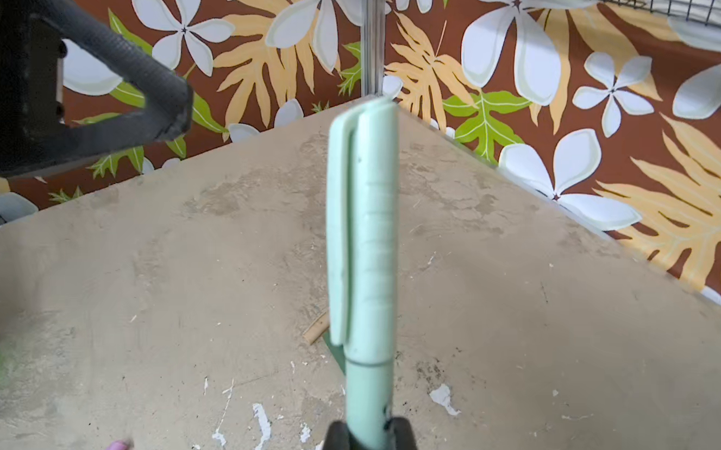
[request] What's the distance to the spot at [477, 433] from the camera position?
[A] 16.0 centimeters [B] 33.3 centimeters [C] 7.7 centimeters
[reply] B
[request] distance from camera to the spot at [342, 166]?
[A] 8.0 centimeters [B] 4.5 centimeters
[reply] A
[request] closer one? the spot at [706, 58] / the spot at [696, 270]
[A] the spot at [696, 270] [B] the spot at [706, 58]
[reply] B
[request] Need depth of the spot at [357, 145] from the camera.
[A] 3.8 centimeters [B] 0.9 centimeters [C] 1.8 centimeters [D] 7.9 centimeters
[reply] D
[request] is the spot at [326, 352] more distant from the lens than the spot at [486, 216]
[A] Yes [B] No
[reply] B
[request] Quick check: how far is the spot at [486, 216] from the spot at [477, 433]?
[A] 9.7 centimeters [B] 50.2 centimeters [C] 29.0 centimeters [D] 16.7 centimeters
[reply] C
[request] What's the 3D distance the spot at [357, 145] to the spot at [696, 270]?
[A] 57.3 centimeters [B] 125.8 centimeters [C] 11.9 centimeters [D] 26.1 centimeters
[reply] A
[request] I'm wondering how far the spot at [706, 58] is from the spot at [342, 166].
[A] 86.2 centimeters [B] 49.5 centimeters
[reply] B
